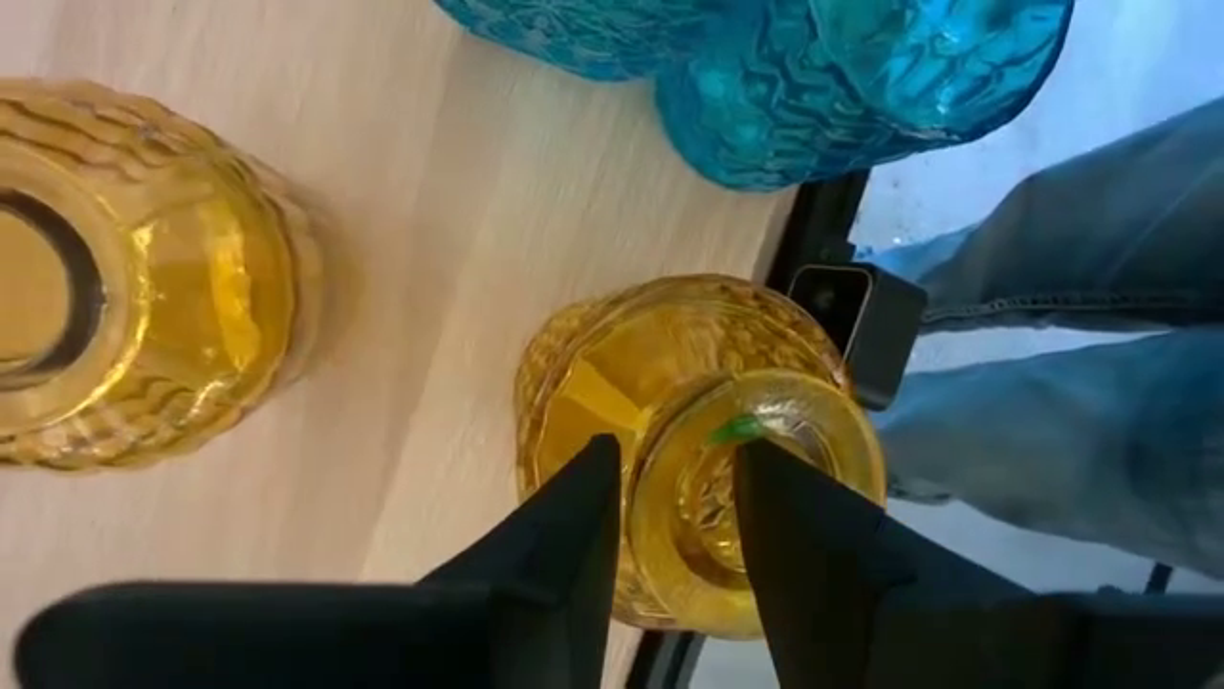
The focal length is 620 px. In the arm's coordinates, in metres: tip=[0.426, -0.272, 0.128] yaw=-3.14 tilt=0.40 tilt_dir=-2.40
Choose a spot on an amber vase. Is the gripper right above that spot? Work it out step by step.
Amber vase: at (685, 364)
Spot straight below the gripper: (674, 459)
Error right in the image ≈ 0.003 m
Error up in the image ≈ 0.016 m
Image right, in the arm's axes = (cos(yaw), sin(yaw)) = (cos(-3.14), sin(-3.14)) = (-1.000, -0.002)
Image up, in the arm's axes = (-sin(yaw), cos(yaw)) = (0.002, -1.000)
Move = error right × image right + error up × image up = 0.003 × (-1.000, -0.002) + 0.016 × (0.002, -1.000) = (-0.003, -0.016) m
Goal = tip + move = (0.426, -0.272) + (-0.003, -0.016) = (0.423, -0.288) m
Length of the move = √((-0.003)² + (-0.016)²) = 0.016 m
Lined up (within 0.02 m)? 0.016 < 0.02, so yes
